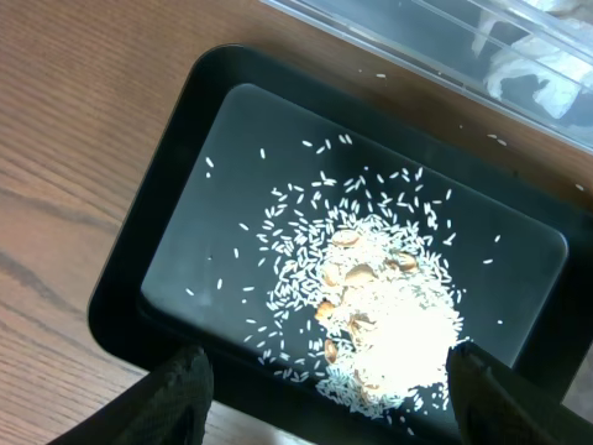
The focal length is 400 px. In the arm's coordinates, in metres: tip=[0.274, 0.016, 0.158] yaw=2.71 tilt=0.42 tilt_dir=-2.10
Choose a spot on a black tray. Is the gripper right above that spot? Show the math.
Black tray: pixel (546, 289)
Where the gripper would land: (312, 265)
Offset right in the picture ≈ 0.157 m
Offset up in the picture ≈ -0.016 m
Picture right, in the arm's axes = (cos(yaw), sin(yaw)) = (cos(2.71), sin(2.71)) = (-0.908, 0.418)
Picture up, in the arm's axes = (-sin(yaw), cos(yaw)) = (-0.418, -0.908)
Move = offset right * picture right + offset up * picture up = 0.157 * (-0.908, 0.418) + (-0.016) * (-0.418, -0.908) = (-0.136, 0.080) m
Target = tip + move = (0.274, 0.016) + (-0.136, 0.080) = (0.138, 0.096) m
Distance to move = sqrt((-0.136)^2 + 0.080^2) = 0.158 m
Lined up (within 0.02 m)? 0.158 >= 0.02, so no
